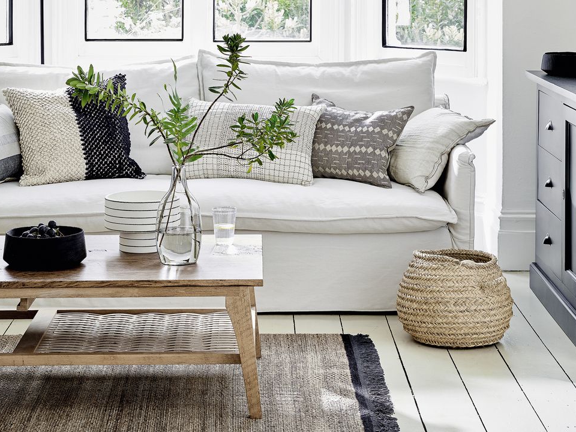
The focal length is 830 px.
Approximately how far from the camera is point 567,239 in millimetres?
2995

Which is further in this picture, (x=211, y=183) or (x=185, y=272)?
(x=211, y=183)

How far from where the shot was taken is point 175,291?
216 centimetres

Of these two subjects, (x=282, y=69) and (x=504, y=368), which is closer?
(x=504, y=368)

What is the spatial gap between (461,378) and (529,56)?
6.13ft

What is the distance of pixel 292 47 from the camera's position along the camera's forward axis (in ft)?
16.0

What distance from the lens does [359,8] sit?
4.72 m

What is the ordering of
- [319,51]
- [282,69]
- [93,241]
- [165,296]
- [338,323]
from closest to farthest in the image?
[165,296], [93,241], [338,323], [282,69], [319,51]

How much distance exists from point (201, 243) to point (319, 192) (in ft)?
2.48

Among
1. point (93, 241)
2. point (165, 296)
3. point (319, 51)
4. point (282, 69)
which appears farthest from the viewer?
point (319, 51)

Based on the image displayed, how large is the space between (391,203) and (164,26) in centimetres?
233

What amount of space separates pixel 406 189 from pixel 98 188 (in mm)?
1204

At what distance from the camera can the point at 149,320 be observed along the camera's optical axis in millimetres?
2675

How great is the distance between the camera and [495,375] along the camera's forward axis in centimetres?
262

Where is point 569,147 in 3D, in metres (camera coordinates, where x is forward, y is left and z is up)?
(2.98, -1.00, 0.24)

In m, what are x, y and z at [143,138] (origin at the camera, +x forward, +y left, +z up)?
(3.62, 0.63, 0.34)

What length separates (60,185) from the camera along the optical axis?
326 centimetres

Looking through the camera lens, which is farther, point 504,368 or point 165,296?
point 504,368

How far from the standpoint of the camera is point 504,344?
9.53 ft

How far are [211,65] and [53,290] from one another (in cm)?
184

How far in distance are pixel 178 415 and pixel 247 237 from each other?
63 cm

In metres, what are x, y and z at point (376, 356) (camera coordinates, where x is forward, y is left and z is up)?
(2.75, -0.29, -0.46)

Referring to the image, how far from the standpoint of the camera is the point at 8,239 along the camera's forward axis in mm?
2247
